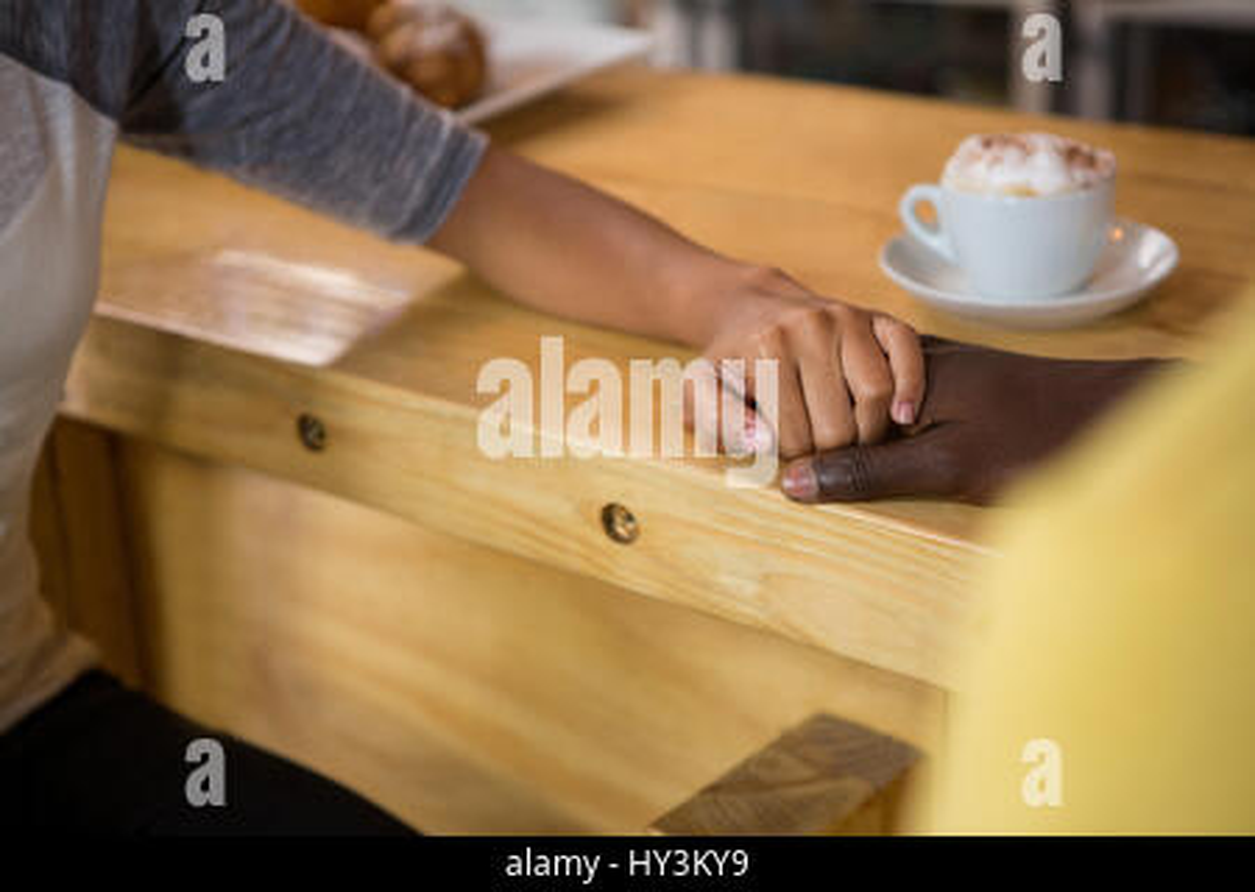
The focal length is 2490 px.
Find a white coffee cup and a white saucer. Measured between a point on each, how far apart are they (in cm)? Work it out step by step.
White coffee cup: at (1016, 238), depth: about 124.5 cm
White saucer: at (1077, 308), depth: about 123.8 cm
Offset in the image plane: about 4.6 cm
Depth offset = 124.5 - 123.8 = 0.7 cm
Distance = sqrt(offset in the image plane^2 + depth offset^2) = sqrt(4.6^2 + 0.7^2) = 4.7 cm
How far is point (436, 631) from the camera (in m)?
1.475
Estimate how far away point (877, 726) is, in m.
1.312
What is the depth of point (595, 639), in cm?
140.7
